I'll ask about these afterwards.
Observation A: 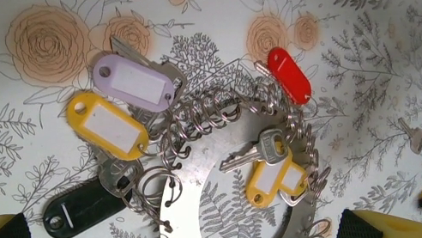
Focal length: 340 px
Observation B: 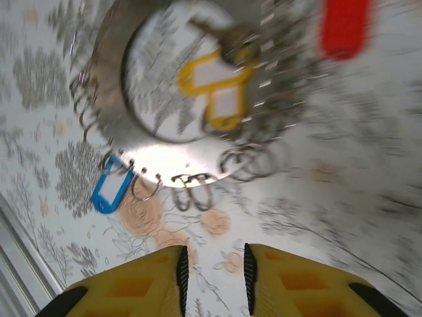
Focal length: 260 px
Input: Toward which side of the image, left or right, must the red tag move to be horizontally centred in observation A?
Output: left
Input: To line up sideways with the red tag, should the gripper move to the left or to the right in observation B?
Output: right
